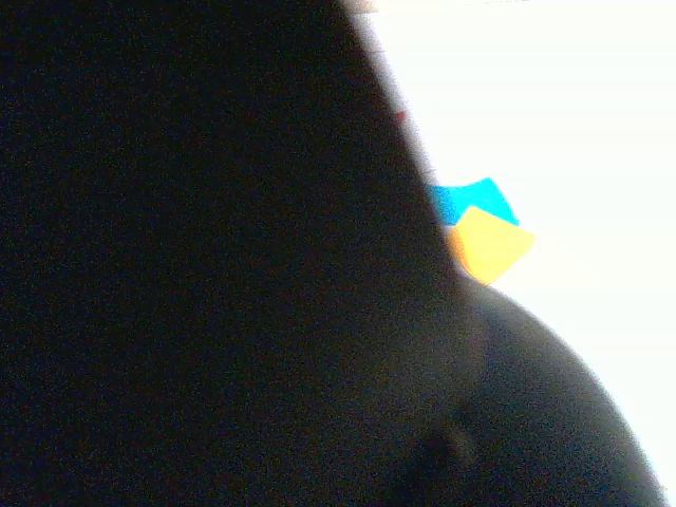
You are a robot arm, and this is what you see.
What distance is the surface at (649,437) from the camera at (centimetres)?
About 22.1 centimetres

The surface at (485,121) vs the surface at (545,257), which is nearer the lens?
The surface at (545,257)

Can you estimate how far the surface at (477,52) is from the surface at (649,437) (centimetres)?
About 33.9 centimetres

